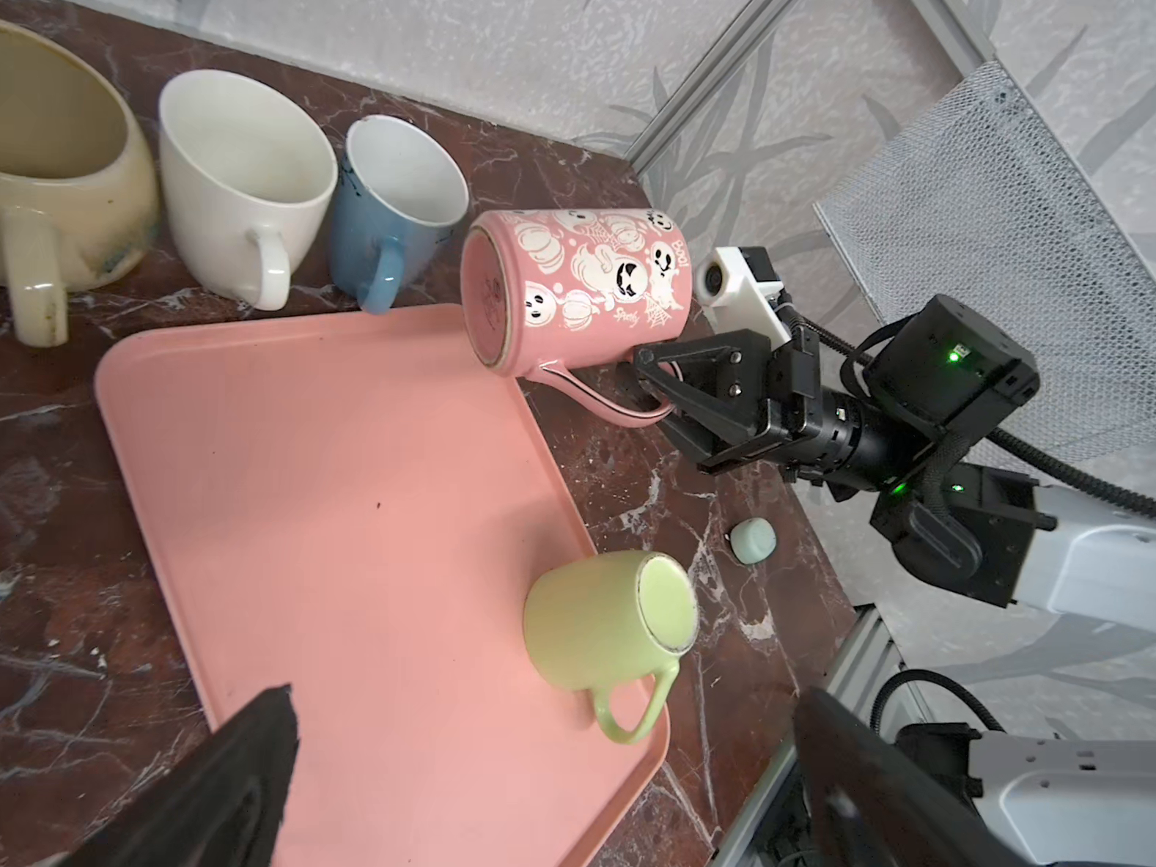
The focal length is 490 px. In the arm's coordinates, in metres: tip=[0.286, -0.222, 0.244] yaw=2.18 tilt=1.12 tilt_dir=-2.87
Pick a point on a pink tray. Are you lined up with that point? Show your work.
Pink tray: at (355, 508)
Where the gripper would land if it went straight down: (289, 751)
Offset right in the image ≈ 0.008 m
Offset up in the image ≈ 0.126 m
Image right, in the arm's axes = (cos(yaw), sin(yaw)) = (cos(2.18), sin(2.18)) = (-0.572, 0.820)
Image up, in the arm's axes = (-sin(yaw), cos(yaw)) = (-0.820, -0.572)
Move = offset right × image right + offset up × image up = 0.008 × (-0.572, 0.820) + 0.126 × (-0.820, -0.572) = (-0.108, -0.066) m
Goal = tip + move = (0.286, -0.222) + (-0.108, -0.066) = (0.178, -0.288) m
Distance to move = √((-0.108)² + (-0.066)²) = 0.127 m
Lined up (within 0.02 m)? 0.127 ≥ 0.02, so no
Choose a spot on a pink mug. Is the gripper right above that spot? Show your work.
Pink mug: at (594, 267)
Where the gripper would land if it went straight down: (289, 751)
Offset right in the image ≈ 0.063 m
Offset up in the image ≈ 0.202 m
Image right, in the arm's axes = (cos(yaw), sin(yaw)) = (cos(2.18), sin(2.18)) = (-0.572, 0.820)
Image up, in the arm's axes = (-sin(yaw), cos(yaw)) = (-0.820, -0.572)
Move = offset right × image right + offset up × image up = 0.063 × (-0.572, 0.820) + 0.202 × (-0.820, -0.572) = (-0.202, -0.064) m
Goal = tip + move = (0.286, -0.222) + (-0.202, -0.064) = (0.084, -0.286) m
Distance to move = √((-0.202)² + (-0.064)²) = 0.212 m
Lined up (within 0.02 m)? 0.212 ≥ 0.02, so no
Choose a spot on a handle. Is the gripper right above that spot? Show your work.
Handle: at (28, 230)
Where the gripper would land if it went straight down: (289, 751)
Offset right in the image ≈ -0.161 m
Offset up in the image ≈ 0.175 m
Image right, in the arm's axes = (cos(yaw), sin(yaw)) = (cos(2.18), sin(2.18)) = (-0.572, 0.820)
Image up, in the arm's axes = (-sin(yaw), cos(yaw)) = (-0.820, -0.572)
Move = offset right × image right + offset up × image up = -0.161 × (-0.572, 0.820) + 0.175 × (-0.820, -0.572) = (-0.051, -0.232) m
Goal = tip + move = (0.286, -0.222) + (-0.051, -0.232) = (0.235, -0.454) m
Distance to move = √((-0.051)² + (-0.232)²) = 0.238 m
Lined up (within 0.02 m)? 0.238 ≥ 0.02, so no
